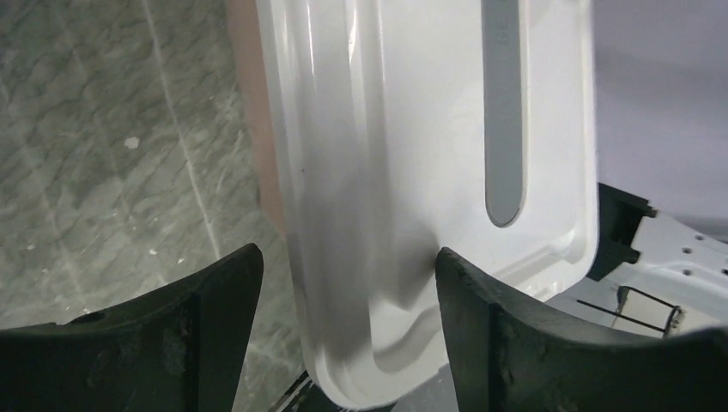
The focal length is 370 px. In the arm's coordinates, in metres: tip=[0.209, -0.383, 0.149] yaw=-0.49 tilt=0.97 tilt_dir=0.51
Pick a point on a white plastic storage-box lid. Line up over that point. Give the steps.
White plastic storage-box lid: at (421, 172)
Where the gripper would land: (347, 251)
Offset right in the picture ≈ 0.019 m
Offset up in the picture ≈ 0.033 m
Picture right, in the arm's axes = (cos(yaw), sin(yaw)) = (cos(-0.49), sin(-0.49)) = (0.882, -0.471)
Picture up, in the arm's axes = (-sin(yaw), cos(yaw)) = (0.471, 0.882)
Move = offset right × picture right + offset up × picture up = 0.019 × (0.882, -0.471) + 0.033 × (0.471, 0.882) = (0.032, 0.020) m
Target = tip + move = (0.209, -0.383) + (0.032, 0.020) = (0.241, -0.363) m
Length of the move = √(0.032² + 0.020²) = 0.038 m
Lined up before moving (within 0.02 m)? 0.038 ≥ 0.02, so no
